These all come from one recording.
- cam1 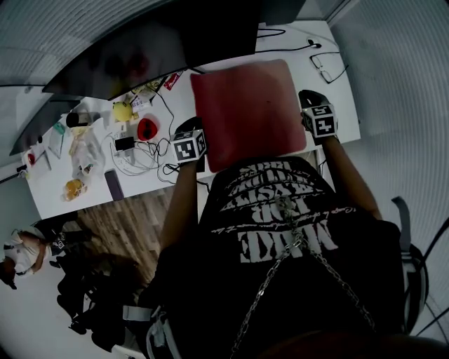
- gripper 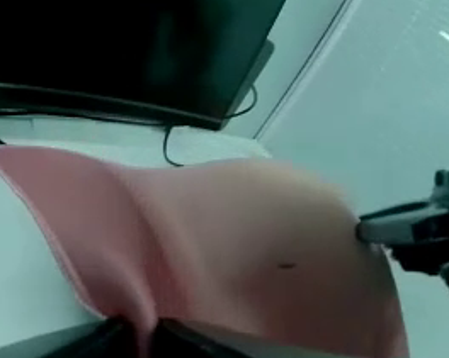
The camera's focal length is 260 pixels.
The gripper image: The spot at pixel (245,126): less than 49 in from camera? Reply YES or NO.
YES.
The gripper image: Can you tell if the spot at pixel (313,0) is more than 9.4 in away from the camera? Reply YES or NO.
YES.
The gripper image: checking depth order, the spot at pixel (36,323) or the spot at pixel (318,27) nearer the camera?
Should be the spot at pixel (36,323).
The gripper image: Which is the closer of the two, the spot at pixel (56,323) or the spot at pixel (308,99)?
Closer: the spot at pixel (56,323)
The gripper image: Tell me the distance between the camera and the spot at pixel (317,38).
27.1 in or so.
